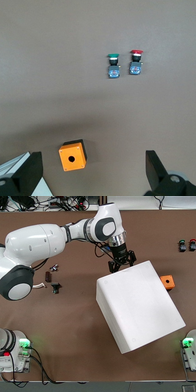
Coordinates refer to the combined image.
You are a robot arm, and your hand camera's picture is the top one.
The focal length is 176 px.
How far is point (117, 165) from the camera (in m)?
0.645
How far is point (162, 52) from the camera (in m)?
0.584
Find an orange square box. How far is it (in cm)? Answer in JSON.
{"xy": [73, 155], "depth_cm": 58.2}
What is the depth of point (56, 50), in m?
0.603
